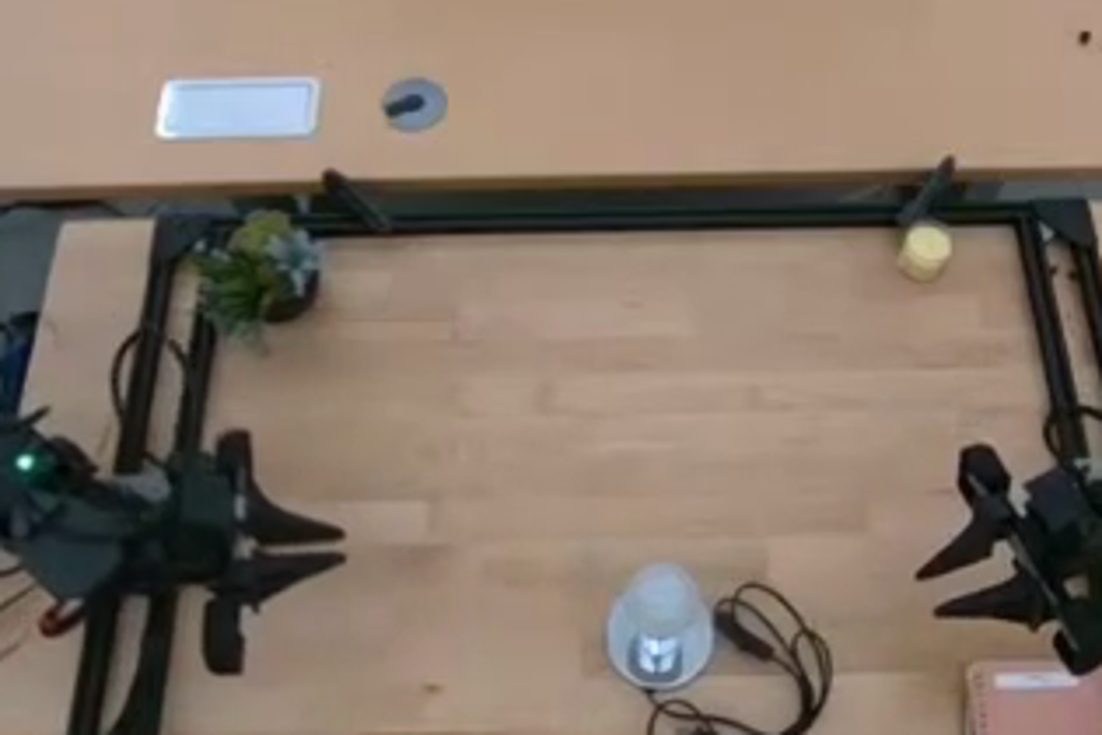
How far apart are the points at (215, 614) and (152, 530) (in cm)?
8.5
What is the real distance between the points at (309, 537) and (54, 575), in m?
0.197
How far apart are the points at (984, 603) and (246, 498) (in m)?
0.570
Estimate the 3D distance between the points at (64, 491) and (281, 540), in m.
0.164
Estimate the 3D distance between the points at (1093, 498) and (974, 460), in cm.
9.1
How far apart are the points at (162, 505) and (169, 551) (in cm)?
4.3
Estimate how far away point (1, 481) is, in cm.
80.0
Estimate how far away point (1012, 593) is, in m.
0.831
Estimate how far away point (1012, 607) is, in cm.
85.2
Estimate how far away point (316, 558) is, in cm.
85.7
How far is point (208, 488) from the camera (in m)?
0.794
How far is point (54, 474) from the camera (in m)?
0.810
